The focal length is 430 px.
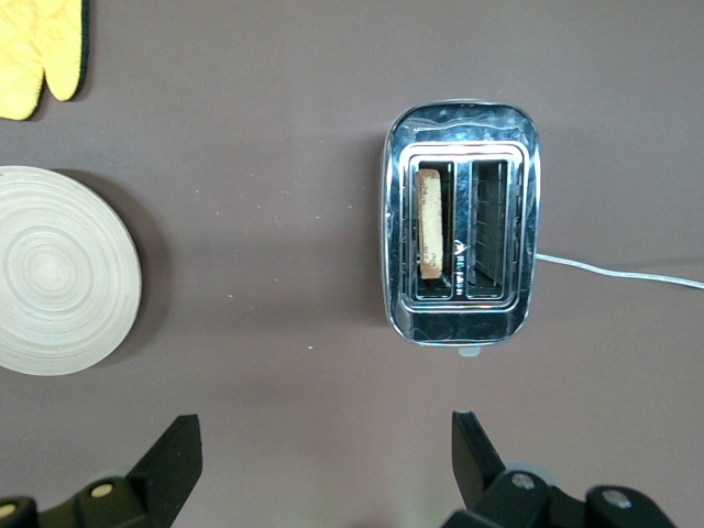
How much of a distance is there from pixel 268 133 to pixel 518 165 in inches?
13.32

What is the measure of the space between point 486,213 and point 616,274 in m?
0.28

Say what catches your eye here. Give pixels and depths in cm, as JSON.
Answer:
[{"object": "toaster", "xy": [460, 237], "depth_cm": 42.6}]

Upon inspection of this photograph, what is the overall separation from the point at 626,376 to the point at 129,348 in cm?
76.1

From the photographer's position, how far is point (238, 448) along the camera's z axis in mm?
678

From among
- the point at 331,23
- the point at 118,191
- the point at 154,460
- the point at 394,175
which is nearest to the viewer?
the point at 154,460

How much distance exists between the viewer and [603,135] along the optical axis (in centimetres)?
57.4

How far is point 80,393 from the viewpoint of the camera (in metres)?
0.67

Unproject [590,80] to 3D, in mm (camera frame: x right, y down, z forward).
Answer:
(313, -246, 561)

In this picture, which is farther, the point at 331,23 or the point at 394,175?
the point at 331,23

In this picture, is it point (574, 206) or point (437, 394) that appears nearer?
point (574, 206)

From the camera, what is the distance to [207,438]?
2.219ft

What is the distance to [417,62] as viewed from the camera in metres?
0.56

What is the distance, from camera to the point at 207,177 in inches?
23.63

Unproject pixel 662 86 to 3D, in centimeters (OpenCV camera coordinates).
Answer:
(40.9, -23.8, 56.0)

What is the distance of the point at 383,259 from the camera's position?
1.446 ft

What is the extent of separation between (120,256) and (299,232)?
10.00 inches

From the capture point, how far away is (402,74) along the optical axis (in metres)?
0.57
